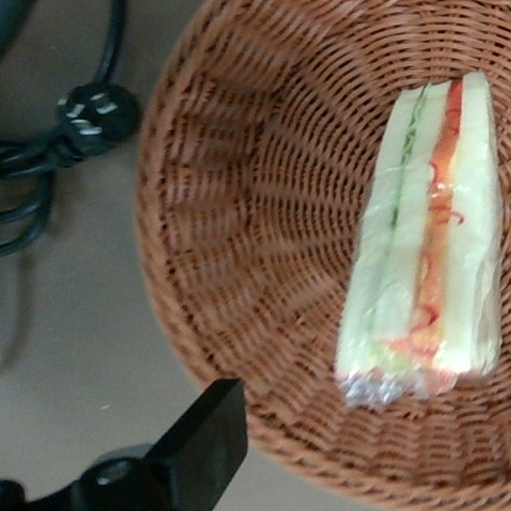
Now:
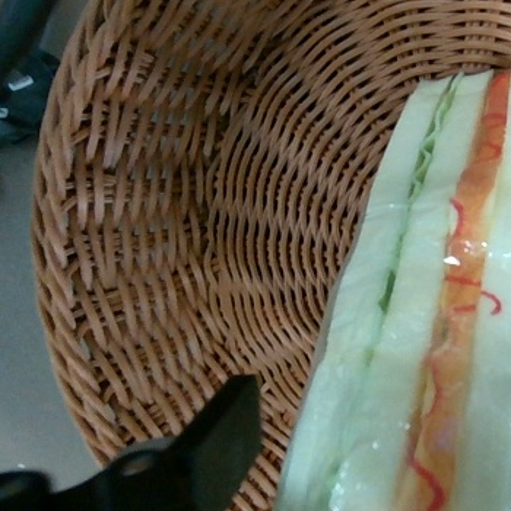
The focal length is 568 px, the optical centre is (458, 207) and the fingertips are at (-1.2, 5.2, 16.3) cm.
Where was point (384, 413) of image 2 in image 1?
[398, 280]
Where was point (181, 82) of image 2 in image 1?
[232, 100]
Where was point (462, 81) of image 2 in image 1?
[430, 89]
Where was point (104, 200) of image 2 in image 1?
[183, 186]
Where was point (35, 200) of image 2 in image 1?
[138, 187]
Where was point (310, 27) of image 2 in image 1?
[321, 56]
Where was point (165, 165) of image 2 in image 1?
[221, 161]
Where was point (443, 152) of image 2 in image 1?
[421, 135]
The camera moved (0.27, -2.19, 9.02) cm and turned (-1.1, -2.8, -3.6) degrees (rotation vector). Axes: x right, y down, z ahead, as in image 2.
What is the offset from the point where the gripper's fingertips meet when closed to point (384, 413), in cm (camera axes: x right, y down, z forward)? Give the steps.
Match in image 1: (398, 280)
Lens distortion: small
Corrected for the turn = (398, 280) rotated by (1.1, 2.8, 3.6) degrees = (422, 266)
Disparity in y = 266 - 413 = -147 px
Pixels from centre = 266 - 207 = 59 px
Depth = (focal length * move down - pixels from centre * move ahead) / disparity = (568 * (-2.19) - 59 * 9.02) / (-147) = (-1243.92 - 532.18) / (-147) = -1776.1 / (-147) = 12.1 cm
Right of the camera = (x - centre x) * depth / focal length = (384 - 458) * 12.1 / 568 = -1.6 cm
Down from the camera = (y - centre y) * depth / focal length = (413 - 207) * 12.1 / 568 = 4.4 cm
From the fingertips = (right, down, depth) - fingertips = (-1.6, 4.4, 12.1) - (-1.2, 5.2, 16.3) = (-0.4, -0.8, -4.2) cm
Between the fingers? maybe
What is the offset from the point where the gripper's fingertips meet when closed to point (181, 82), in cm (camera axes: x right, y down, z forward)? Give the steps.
Match in image 1: (232, 100)
Lens distortion: small
Corrected for the turn = (232, 100) rotated by (1.1, 2.8, 3.6) degrees = (270, 78)
Disparity in x = 270 - 181 = 89 px
Pixels from centre = 270 - 458 = -188 px
Depth = (focal length * move right - pixels from centre * move ahead) / disparity = (568 * 0.27 - (-188) * 9.02) / 89 = (153.36 - (-1695.76)) / 89 = 1849.12 / 89 = 20.8 cm
Right of the camera = (x - centre x) * depth / focal length = (181 - 458) * 20.8 / 568 = -10.1 cm
Down from the camera = (y - centre y) * depth / focal length = (82 - 207) * 20.8 / 568 = -4.6 cm
From the fingertips = (right, down, depth) - fingertips = (-10.1, -4.6, 20.8) - (-1.2, 5.2, 16.3) = (-8.9, -9.8, 4.5) cm
Between the fingers? no
